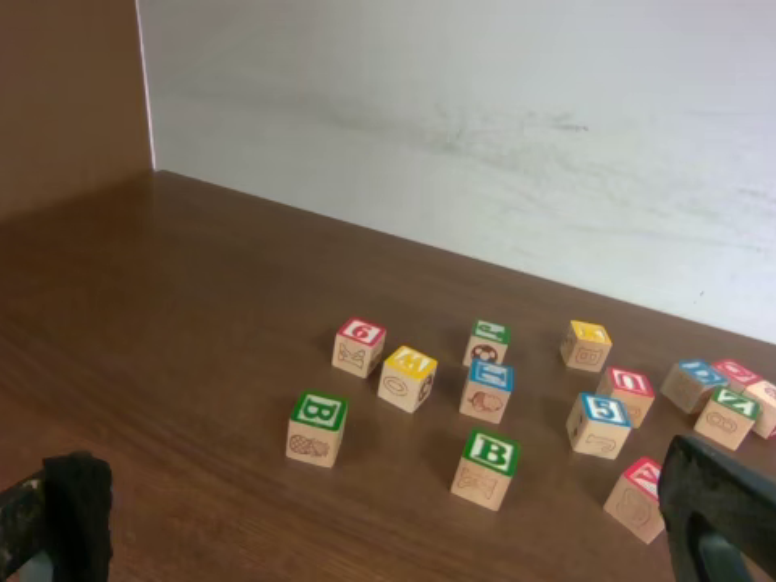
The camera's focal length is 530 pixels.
<question>How far do the arm's fingertips sit from the block near x=485, y=471?
1) 15.3 centimeters 2) 22.5 centimeters</question>
<answer>2) 22.5 centimeters</answer>
<question>Measure how far the wooden cube near x=316, y=419 is from the gripper's fingertips.
1) 22.1 centimeters 2) 43.5 centimeters 3) 85.9 centimeters</question>
<answer>1) 22.1 centimeters</answer>
